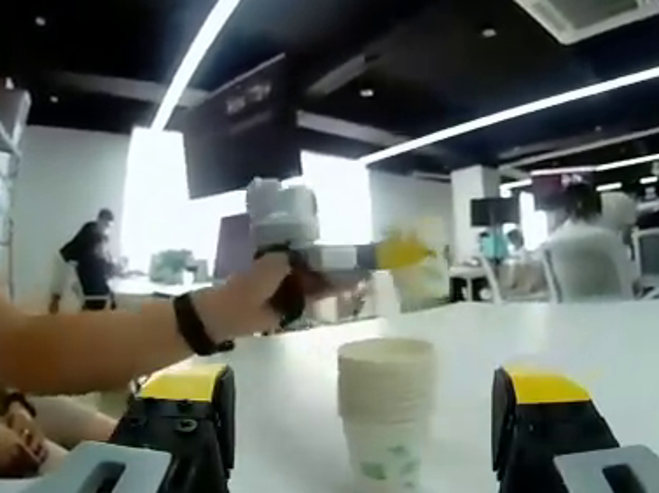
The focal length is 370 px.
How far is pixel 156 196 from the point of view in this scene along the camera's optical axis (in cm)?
473.0

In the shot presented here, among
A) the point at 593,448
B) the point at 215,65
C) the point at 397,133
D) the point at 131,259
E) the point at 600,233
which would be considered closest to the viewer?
the point at 593,448

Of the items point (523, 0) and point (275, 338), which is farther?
point (523, 0)

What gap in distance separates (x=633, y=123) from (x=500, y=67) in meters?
2.856

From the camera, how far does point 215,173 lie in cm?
124.0

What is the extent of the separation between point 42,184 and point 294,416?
527.8 centimetres

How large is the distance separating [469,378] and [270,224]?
0.391 metres

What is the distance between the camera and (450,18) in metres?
2.799

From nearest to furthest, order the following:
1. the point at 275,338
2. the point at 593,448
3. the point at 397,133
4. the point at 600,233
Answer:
the point at 593,448 < the point at 275,338 < the point at 600,233 < the point at 397,133

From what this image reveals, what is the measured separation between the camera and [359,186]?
642.3 centimetres

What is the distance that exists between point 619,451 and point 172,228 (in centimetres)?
525.1

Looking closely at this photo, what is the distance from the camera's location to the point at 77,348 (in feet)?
1.074

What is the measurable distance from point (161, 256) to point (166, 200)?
207.7cm

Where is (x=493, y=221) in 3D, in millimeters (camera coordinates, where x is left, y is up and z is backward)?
(-2144, 300, -4501)

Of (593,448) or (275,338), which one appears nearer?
(593,448)

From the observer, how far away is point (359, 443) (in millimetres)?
243

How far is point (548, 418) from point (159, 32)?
3.865 m

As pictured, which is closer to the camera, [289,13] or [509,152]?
[289,13]

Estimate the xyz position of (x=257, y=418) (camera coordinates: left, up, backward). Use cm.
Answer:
(9.2, -21.9, -42.7)

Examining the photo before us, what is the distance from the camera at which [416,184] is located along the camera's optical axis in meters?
6.828

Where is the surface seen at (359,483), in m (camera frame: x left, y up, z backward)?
(-0.020, -0.192, -0.253)

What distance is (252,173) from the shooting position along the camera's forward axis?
1128mm

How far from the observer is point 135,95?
3.752 metres
